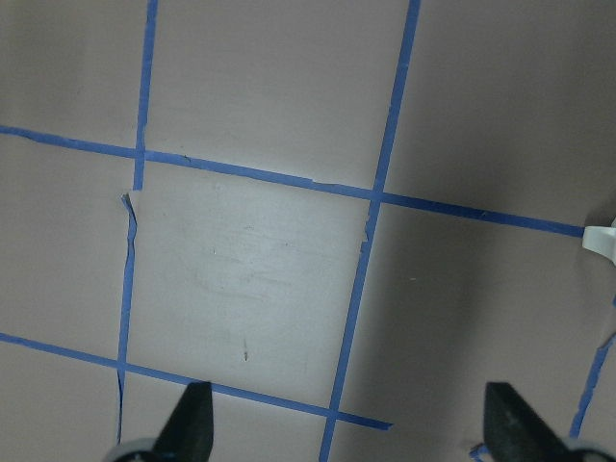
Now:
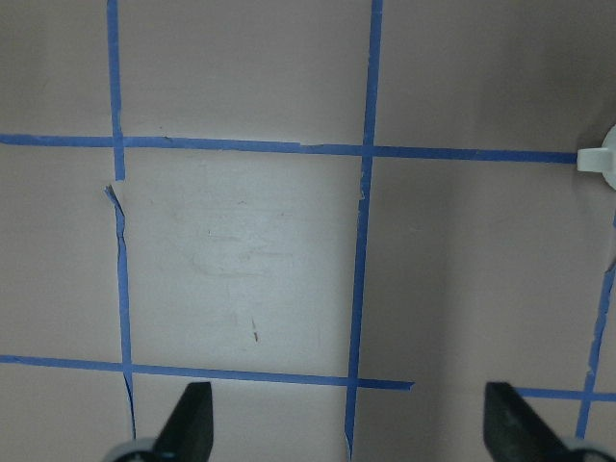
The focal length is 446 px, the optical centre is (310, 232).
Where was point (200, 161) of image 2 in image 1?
[215, 183]
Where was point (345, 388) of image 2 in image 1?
[324, 418]
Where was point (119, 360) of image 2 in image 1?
[115, 357]
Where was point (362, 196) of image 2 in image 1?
[365, 239]
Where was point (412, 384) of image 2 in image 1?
[390, 425]
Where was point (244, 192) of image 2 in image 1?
[253, 218]
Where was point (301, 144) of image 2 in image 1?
[313, 181]
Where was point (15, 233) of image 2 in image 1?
[35, 225]
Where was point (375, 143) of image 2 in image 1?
[385, 190]
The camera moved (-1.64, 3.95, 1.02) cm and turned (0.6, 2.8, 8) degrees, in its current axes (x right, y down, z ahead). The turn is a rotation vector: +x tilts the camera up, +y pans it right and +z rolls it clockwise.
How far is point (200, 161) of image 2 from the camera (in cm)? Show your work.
Match in image 1: (215, 183)
Lens distortion: small
Without the rotation = (215, 183) rotated by (-0.6, -2.8, -8) degrees = (186, 203)
Disparity in y = 203 − 161 = 42 px
Pixels from centre = 203 − 232 = -29 px
Depth = (focal length × move down − pixels from centre × move ahead) / disparity = (446 × 3.95 − (-29) × 1.02) / 42 = (1761.7 − (-29.58)) / 42 = 1791.28 / 42 = 42.6 cm
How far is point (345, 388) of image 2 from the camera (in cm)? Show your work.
Match in image 1: (324, 418)
Lens distortion: small
Without the rotation = (324, 418) rotated by (-0.6, -2.8, -8) degrees = (328, 421)
Disparity in y = 421 − 388 = 33 px
Pixels from centre = 421 − 232 = 189 px
Depth = (focal length × move down − pixels from centre × move ahead) / disparity = (446 × 3.95 − 189 × 1.02) / 33 = (1761.7 − 192.78) / 33 = 1568.92 / 33 = 47.5 cm
